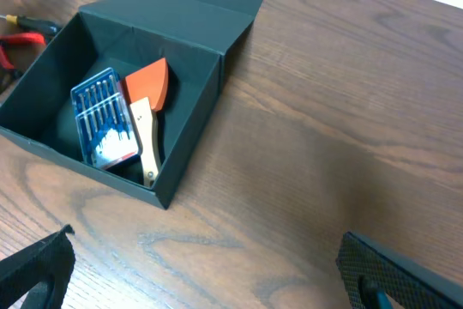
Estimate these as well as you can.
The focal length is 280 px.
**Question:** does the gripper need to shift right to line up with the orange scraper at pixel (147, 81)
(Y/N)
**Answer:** N

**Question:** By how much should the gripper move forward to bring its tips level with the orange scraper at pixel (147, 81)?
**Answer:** ~0.300 m

